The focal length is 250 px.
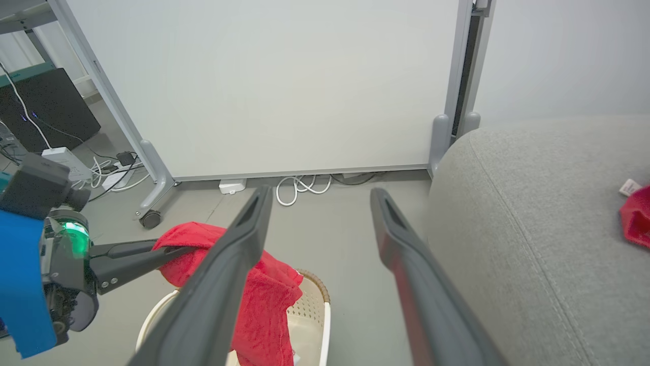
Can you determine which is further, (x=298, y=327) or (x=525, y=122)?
(x=298, y=327)

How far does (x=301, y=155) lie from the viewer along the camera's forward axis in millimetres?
812

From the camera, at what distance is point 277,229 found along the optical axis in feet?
2.491

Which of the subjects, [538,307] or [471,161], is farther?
[471,161]

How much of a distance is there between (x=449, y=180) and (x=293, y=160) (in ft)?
1.753

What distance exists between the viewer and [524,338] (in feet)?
0.640

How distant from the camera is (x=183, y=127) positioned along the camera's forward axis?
79.3 centimetres

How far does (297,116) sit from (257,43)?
21.3 centimetres

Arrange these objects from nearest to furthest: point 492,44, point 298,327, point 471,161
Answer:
point 471,161, point 298,327, point 492,44

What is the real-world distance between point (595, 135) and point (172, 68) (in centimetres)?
89.8

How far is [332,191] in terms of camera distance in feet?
2.835

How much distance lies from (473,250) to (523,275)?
73 millimetres

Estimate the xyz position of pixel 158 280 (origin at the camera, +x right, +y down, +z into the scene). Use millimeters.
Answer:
(-448, 272, 658)

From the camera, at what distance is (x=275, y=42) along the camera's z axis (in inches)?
24.10

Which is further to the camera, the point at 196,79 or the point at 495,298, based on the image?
the point at 196,79

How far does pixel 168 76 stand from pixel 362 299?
2.570 feet

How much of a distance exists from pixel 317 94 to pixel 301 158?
8.74 inches

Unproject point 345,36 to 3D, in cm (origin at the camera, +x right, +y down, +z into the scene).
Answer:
(5.2, -34.5, 58.8)

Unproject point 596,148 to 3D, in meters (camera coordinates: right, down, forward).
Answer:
(0.336, -0.040, 0.285)

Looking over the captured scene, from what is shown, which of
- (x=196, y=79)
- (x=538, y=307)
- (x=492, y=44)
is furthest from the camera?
(x=196, y=79)

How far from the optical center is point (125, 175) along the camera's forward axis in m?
1.102

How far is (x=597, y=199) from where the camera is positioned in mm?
228

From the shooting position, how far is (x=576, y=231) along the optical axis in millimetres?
213
